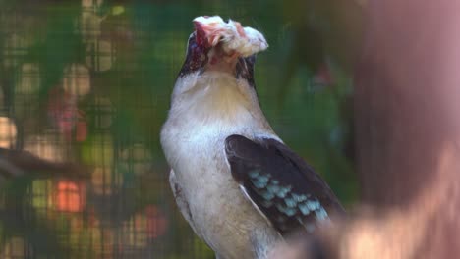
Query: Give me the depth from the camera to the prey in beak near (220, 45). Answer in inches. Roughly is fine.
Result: 53 inches
